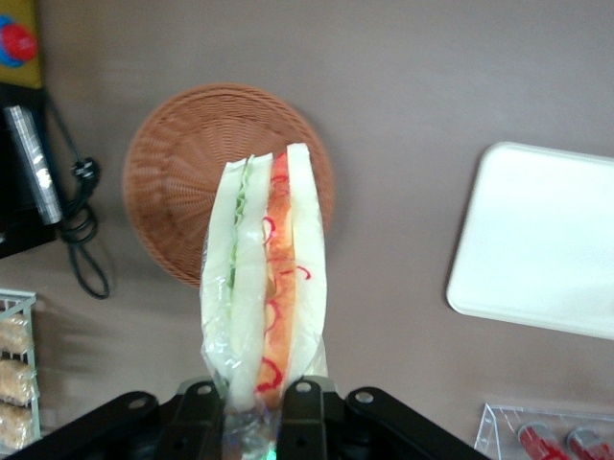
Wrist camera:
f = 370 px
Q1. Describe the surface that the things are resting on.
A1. A plain greyish-brown surface

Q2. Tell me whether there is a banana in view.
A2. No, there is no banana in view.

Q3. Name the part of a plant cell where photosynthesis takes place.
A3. The chloroplast

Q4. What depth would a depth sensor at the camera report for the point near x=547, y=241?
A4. Approximately 561 millimeters

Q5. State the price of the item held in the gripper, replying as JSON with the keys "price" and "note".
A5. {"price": null, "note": "The price can't be told from the photo."}

